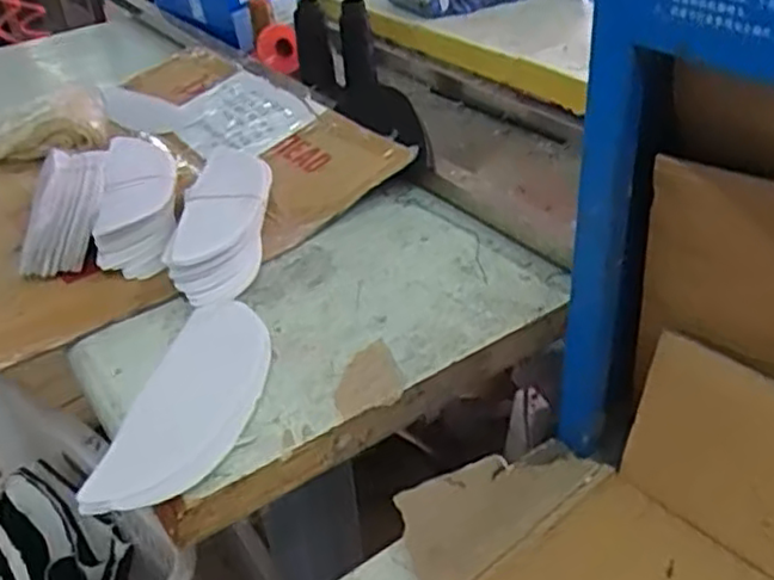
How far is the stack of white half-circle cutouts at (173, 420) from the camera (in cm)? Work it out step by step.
Edge pixels: (234, 300), (96, 515)
True span: about 19.9 cm
Apparent span = sqrt((234 - 96)^2 + (515 - 300)^2) = 255 px
Focal length: about 780 px
Depth = focal length * true span / apparent span = 780 * 19.9 / 255 = 60.9 cm
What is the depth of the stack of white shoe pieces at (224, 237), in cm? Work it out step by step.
Edge pixels: (250, 152), (196, 307)
True span: about 16.8 cm
Apparent span = sqrt((250 - 196)^2 + (307 - 152)^2) = 164 px
Depth = focal length * true span / apparent span = 780 * 16.8 / 164 = 79.9 cm
